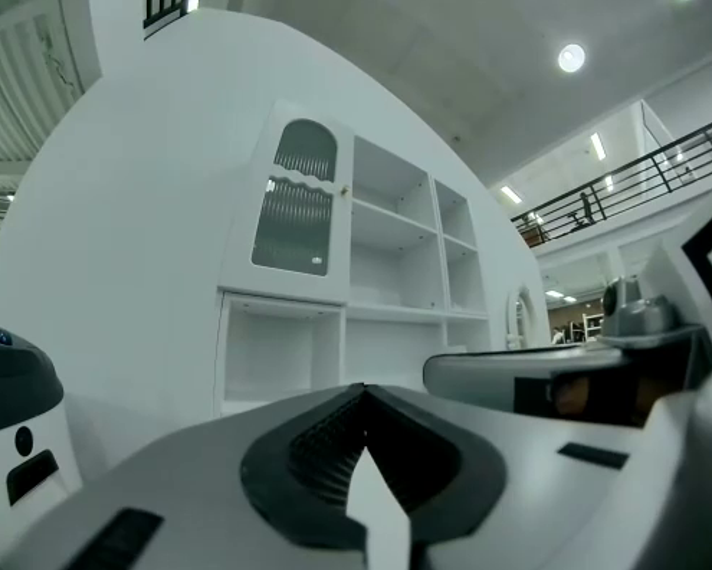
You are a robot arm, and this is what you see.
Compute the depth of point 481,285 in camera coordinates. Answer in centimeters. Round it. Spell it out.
Ninety centimetres

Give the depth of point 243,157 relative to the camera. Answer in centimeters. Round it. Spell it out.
Seventy-seven centimetres

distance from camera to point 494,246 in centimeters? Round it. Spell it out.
One hundred fifty-nine centimetres

